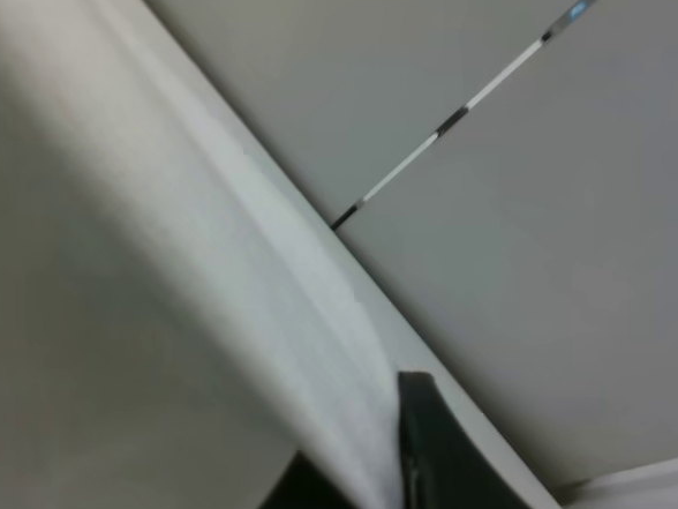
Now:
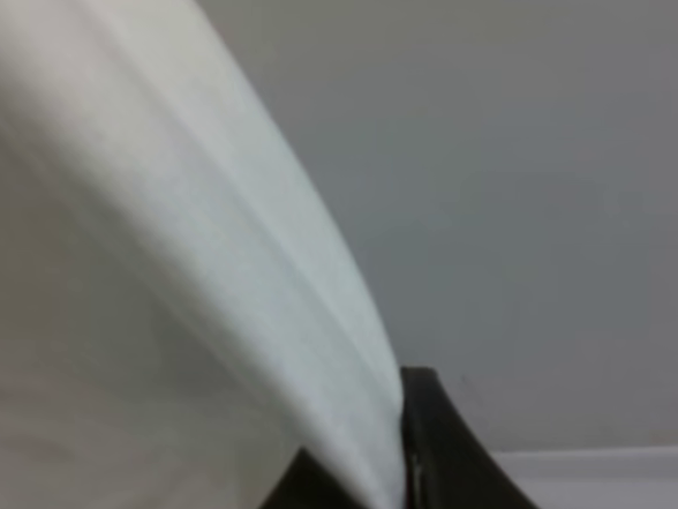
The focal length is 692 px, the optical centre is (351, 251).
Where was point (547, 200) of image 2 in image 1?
[619, 294]
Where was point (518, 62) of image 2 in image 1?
[579, 215]
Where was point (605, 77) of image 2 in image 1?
[632, 218]
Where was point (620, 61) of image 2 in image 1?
[638, 208]
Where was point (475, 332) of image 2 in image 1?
[596, 393]
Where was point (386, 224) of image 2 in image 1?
[521, 322]
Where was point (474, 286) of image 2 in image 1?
[588, 359]
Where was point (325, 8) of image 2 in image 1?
[463, 198]
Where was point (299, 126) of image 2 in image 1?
[457, 265]
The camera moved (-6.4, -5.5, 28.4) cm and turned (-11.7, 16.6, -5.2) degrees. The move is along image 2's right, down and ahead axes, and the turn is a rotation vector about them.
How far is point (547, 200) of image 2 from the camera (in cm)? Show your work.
In image 1: (619, 294)
Lens distortion: small
Without the rotation = (619, 294) rotated by (11.7, -16.6, 5.2) degrees = (408, 167)
Parallax in x = 408 - 547 = -139 px
Pixels from centre = 408 - 351 = 57 px
Depth = (focal length * move right - pixels from centre * move ahead) / parallax = (692 * (-6.4) - 57 * 28.4) / (-139) = (-4428.8 - 1618.8) / (-139) = -6047.6 / (-139) = 43.5 cm
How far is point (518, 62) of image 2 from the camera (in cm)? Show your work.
In image 1: (579, 215)
Lens distortion: small
Without the rotation = (579, 215) rotated by (11.7, -16.6, 5.2) degrees = (382, 86)
Parallax in x = 382 - 518 = -136 px
Pixels from centre = 382 - 351 = 31 px
Depth = (focal length * move right - pixels from centre * move ahead) / parallax = (692 * (-6.4) - 31 * 28.4) / (-136) = (-4428.8 - 880.4) / (-136) = -5309.2 / (-136) = 39.0 cm
